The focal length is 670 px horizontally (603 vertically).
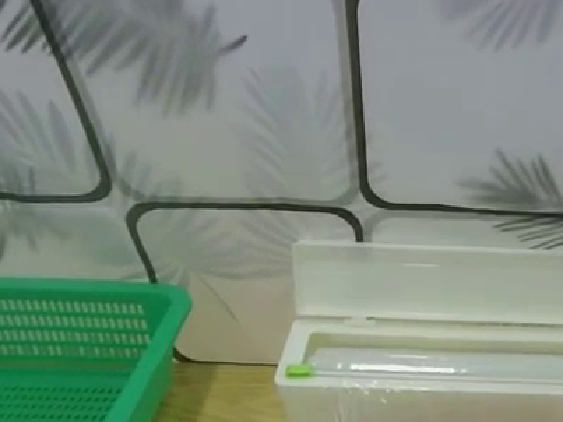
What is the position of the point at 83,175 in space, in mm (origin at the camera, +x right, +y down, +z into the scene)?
(-147, -26, 591)

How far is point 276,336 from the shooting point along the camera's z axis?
0.654 meters

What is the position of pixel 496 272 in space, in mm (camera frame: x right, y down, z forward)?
(184, 56, 568)

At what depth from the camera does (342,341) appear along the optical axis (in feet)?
1.891

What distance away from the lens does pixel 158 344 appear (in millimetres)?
568

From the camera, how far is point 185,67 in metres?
0.525

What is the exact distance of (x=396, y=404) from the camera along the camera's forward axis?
515 millimetres

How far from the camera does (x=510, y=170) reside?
515 mm

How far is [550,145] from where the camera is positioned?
49.7 cm

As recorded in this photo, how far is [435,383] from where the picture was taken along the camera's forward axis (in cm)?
51.7

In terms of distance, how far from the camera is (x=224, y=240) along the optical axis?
616 mm
